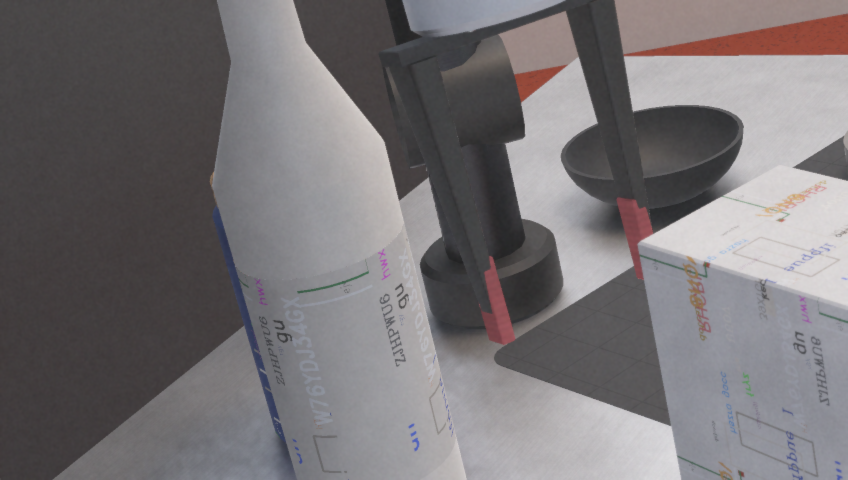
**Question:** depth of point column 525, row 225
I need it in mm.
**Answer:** It's roughly 1008 mm from the lens.

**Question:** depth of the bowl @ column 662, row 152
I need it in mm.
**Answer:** It's roughly 1129 mm from the lens.

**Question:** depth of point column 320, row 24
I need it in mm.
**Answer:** It's roughly 1386 mm from the lens.

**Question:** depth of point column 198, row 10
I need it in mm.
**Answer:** It's roughly 1267 mm from the lens.

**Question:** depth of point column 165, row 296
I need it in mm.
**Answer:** It's roughly 1255 mm from the lens.

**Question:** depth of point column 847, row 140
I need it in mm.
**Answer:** It's roughly 1044 mm from the lens.

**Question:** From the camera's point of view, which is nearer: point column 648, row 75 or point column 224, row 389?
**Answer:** Point column 224, row 389, by the look of it.

